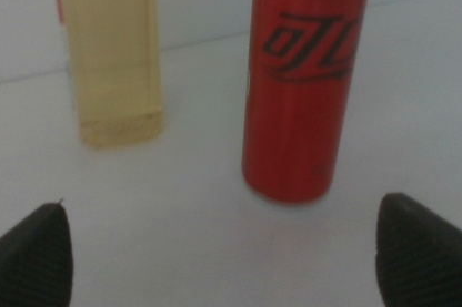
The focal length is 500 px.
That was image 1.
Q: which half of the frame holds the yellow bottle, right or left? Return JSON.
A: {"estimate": "left"}
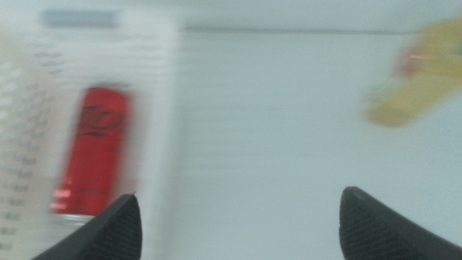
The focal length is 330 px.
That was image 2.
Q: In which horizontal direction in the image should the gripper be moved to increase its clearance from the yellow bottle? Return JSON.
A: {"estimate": "left"}
